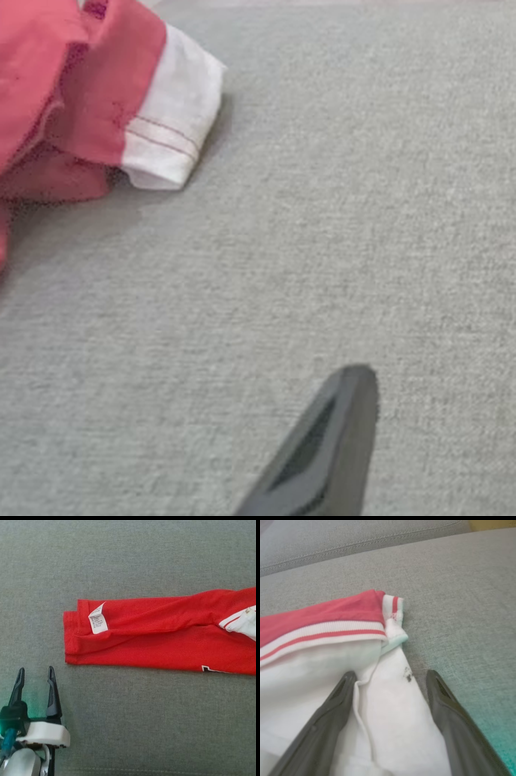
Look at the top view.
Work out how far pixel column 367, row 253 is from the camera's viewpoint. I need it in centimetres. about 18.7 centimetres
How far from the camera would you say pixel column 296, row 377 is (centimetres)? about 16.0 centimetres
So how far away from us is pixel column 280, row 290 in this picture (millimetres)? about 185 millimetres
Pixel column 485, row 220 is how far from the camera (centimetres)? about 18.5 centimetres
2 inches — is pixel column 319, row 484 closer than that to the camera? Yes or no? no
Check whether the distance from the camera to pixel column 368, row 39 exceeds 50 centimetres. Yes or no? no
